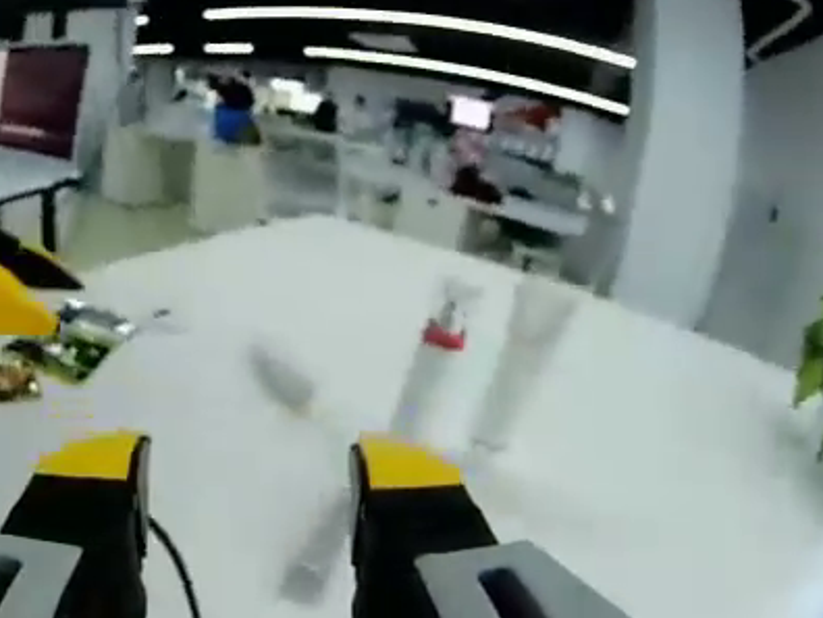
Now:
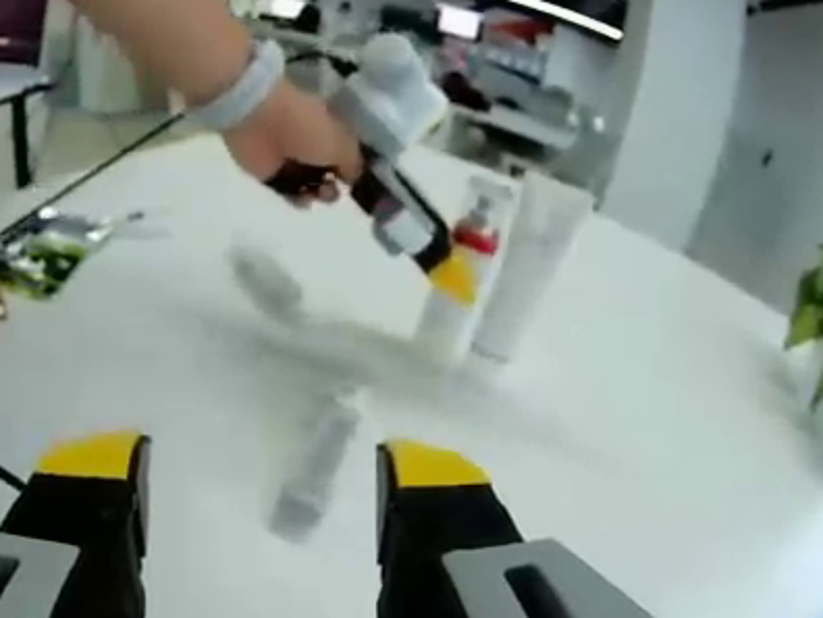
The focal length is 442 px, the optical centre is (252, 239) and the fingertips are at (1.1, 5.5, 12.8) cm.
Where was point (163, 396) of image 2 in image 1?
[185, 477]
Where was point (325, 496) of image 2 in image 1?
[328, 564]
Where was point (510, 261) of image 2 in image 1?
[507, 355]
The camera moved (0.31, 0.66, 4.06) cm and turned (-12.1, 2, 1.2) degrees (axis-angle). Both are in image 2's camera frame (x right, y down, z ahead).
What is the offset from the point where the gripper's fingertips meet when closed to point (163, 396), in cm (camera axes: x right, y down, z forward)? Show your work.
Match in image 1: (185, 477)
Lens distortion: too large to triangulate
Depth by eye ≈ 29.8 cm
Right of the camera ≈ -6.4 cm
Down from the camera ≈ 11.2 cm
Offset = (right, down, depth) − fingertips = (-6.4, 11.2, 29.8) − (1.1, 5.5, 12.8) = (-7.5, 5.7, 17.0) cm
Between the fingers? no
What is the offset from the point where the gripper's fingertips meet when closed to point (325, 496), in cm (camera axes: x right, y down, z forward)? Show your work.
Match in image 1: (328, 564)
Lens distortion: too large to triangulate
Depth by eye ≈ 21.4 cm
Right of the camera ≈ 4.0 cm
Down from the camera ≈ 14.3 cm
Offset = (right, down, depth) − fingertips = (4.0, 14.3, 21.4) − (1.1, 5.5, 12.8) = (2.9, 8.8, 8.6) cm
Between the fingers? no
